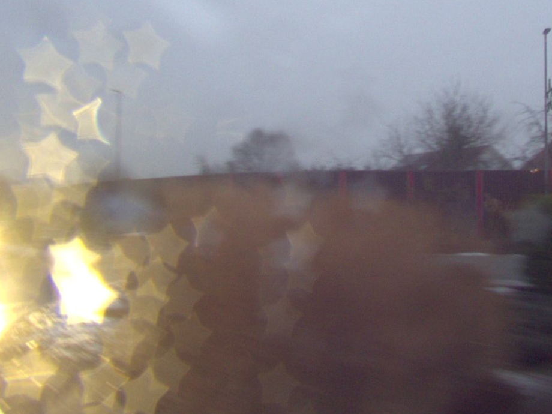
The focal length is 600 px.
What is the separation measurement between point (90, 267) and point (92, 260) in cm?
182

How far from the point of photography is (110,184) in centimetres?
4080

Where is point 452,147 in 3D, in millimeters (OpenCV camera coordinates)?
(15936, -5239, 52562)

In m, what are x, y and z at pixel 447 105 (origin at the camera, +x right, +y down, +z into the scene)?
(15.19, -8.69, 51.20)

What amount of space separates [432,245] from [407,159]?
51.8 metres

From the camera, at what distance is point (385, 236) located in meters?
3.43

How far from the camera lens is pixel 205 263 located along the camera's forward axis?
28.9m

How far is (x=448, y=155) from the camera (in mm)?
53005

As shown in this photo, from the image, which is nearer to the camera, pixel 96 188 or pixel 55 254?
pixel 55 254

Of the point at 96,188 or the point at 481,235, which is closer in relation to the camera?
the point at 481,235

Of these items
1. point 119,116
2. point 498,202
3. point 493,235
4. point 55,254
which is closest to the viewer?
point 493,235

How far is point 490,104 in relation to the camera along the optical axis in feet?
168

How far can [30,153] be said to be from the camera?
59228mm

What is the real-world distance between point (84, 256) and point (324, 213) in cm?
1703

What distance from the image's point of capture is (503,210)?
78.5ft

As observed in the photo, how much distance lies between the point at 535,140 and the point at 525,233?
126ft

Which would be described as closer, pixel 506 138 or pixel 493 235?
pixel 493 235

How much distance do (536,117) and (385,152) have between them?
15202 mm

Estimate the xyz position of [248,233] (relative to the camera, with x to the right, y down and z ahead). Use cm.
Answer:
(-17, 17, 397)

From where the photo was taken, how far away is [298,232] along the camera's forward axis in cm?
351

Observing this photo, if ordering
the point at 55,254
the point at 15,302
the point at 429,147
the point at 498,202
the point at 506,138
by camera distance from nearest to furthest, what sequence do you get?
1. the point at 55,254
2. the point at 498,202
3. the point at 15,302
4. the point at 506,138
5. the point at 429,147

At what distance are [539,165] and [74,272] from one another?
18831 mm

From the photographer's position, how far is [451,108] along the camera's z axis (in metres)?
52.2
